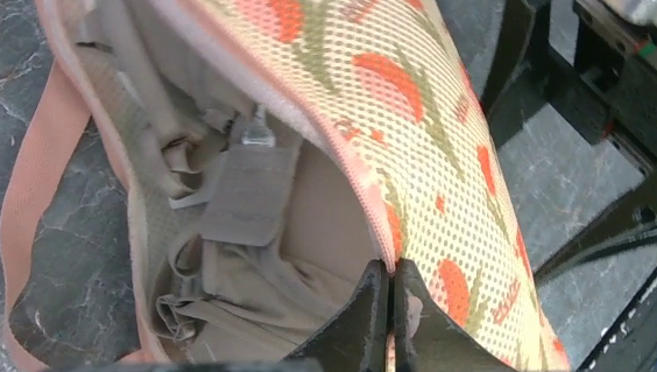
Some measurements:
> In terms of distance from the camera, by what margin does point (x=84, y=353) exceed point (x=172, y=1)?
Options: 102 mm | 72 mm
102 mm
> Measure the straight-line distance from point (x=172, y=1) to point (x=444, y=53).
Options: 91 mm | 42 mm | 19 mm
91 mm
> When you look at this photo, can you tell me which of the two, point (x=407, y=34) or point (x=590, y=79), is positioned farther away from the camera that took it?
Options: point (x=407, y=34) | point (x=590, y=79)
point (x=590, y=79)
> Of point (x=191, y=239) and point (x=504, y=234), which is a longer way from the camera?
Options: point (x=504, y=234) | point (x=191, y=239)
point (x=191, y=239)
